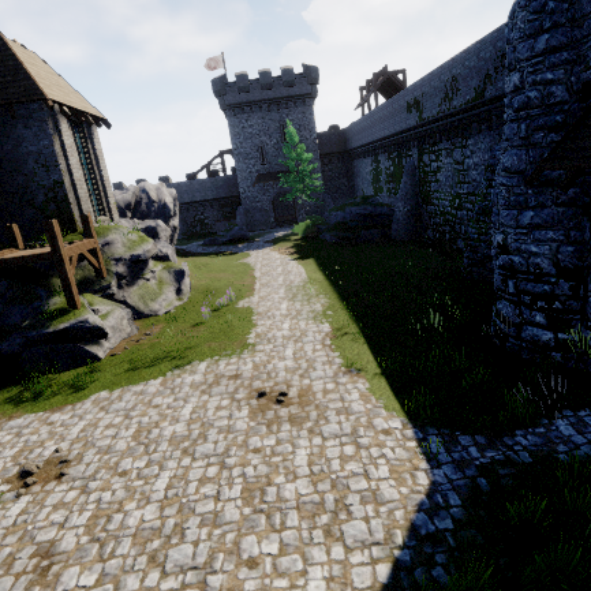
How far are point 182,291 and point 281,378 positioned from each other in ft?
38.3

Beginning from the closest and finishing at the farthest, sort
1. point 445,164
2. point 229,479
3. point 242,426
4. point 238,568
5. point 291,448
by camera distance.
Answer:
1. point 238,568
2. point 229,479
3. point 291,448
4. point 242,426
5. point 445,164

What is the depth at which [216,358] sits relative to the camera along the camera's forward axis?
1447cm

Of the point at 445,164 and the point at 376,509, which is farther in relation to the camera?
the point at 445,164

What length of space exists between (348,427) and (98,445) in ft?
19.1

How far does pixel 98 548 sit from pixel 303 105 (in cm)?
5004

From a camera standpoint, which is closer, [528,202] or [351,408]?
[351,408]

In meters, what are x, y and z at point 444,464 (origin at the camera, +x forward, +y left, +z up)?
(8.27, -2.87, -3.25)

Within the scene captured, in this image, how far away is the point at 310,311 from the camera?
59.7 feet

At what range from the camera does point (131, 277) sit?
66.4ft

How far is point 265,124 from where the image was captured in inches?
1985

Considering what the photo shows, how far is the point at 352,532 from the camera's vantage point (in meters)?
6.91

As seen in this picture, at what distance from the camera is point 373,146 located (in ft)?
134

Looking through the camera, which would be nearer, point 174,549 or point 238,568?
point 238,568

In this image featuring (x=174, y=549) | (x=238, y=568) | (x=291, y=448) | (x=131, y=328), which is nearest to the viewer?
(x=238, y=568)

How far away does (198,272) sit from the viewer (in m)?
26.6

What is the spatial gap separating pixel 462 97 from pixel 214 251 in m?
23.8

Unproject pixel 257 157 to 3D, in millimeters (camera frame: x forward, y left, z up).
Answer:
(51288, 4370, 16104)

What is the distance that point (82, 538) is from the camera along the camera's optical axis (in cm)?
753

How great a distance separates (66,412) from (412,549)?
993cm

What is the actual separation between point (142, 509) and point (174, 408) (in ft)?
12.0

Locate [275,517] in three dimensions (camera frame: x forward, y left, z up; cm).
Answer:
(732, 33, -373)

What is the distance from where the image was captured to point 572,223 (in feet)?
34.9
